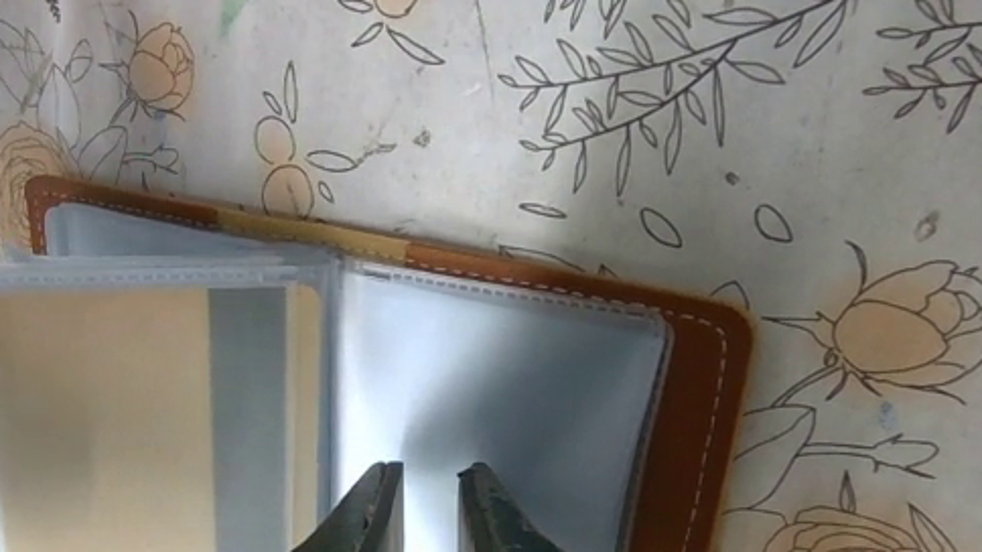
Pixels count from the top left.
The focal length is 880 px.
* **sideways move to the brown cover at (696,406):** 40 millimetres to the right
* **the brown cover range from camera:** 130 millimetres
